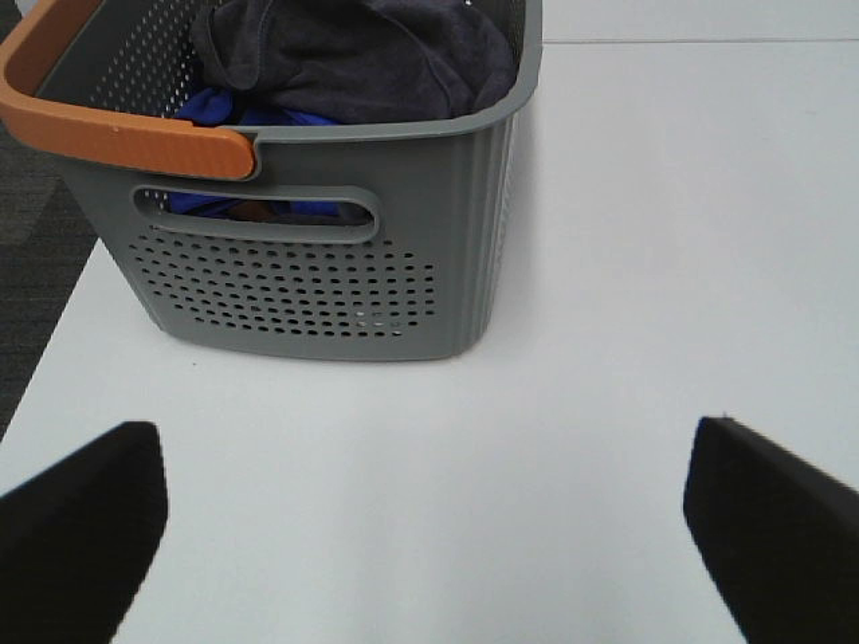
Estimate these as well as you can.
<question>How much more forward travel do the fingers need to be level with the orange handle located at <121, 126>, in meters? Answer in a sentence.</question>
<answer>The approach depth from the fingertips to the orange handle located at <121, 126> is about 0.188 m.</answer>
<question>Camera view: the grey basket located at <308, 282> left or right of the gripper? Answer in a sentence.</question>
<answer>The grey basket located at <308, 282> is positioned to the gripper's left.</answer>
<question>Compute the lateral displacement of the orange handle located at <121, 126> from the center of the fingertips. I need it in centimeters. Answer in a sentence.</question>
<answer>The side offset from the fingertips to the orange handle located at <121, 126> works out to 12.6 cm left.</answer>
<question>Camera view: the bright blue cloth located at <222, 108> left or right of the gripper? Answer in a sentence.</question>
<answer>In the photo, the bright blue cloth located at <222, 108> is found to the left of the gripper.</answer>
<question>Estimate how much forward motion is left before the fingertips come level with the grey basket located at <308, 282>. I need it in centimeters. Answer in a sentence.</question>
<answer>Along the gripper's pointing direction, the grey basket located at <308, 282> lies ahead of the fingertips by 24.0 cm.</answer>
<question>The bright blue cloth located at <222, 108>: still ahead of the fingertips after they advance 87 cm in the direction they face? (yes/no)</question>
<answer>no</answer>
